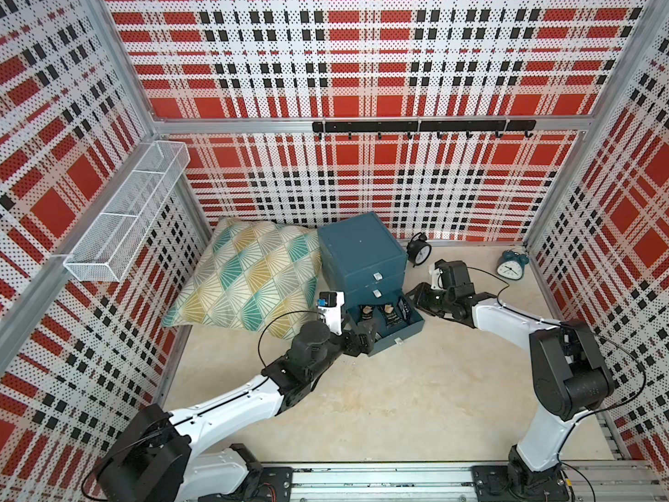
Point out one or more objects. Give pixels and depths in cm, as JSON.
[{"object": "aluminium base rail", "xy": [595, 497], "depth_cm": 67.4}, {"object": "patterned green yellow pillow", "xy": [258, 276], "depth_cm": 94.3}, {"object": "black alarm clock", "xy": [419, 250], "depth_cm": 112.4}, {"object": "teal alarm clock", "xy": [511, 264], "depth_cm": 109.8}]
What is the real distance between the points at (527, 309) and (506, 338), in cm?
50.9
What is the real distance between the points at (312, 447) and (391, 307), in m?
0.442
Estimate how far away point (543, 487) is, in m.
0.692
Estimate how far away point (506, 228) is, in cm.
123.6
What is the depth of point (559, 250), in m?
1.113
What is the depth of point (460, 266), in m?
0.763
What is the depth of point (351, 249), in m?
0.915
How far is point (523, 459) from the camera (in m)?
0.646
